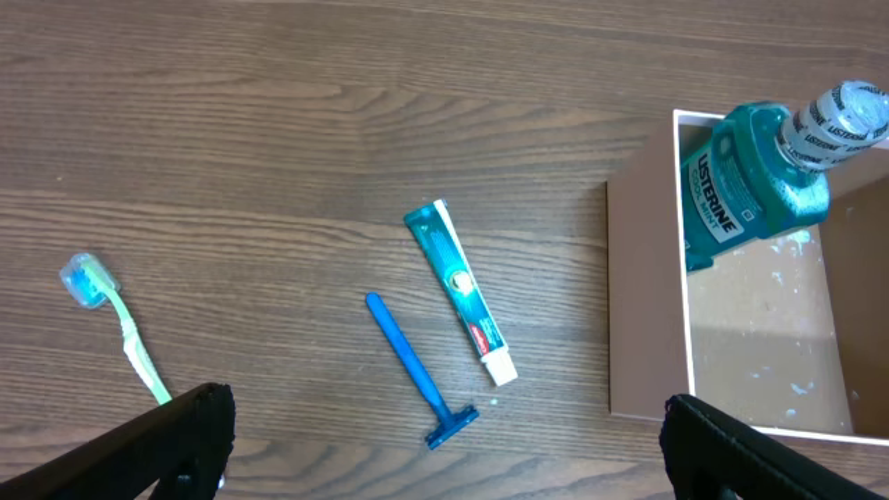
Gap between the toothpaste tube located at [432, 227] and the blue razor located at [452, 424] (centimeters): 2.3
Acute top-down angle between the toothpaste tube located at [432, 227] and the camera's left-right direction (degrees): 62
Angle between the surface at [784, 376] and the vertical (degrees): 89
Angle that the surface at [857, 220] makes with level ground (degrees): 87
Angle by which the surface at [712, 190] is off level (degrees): 85
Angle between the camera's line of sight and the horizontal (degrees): 73
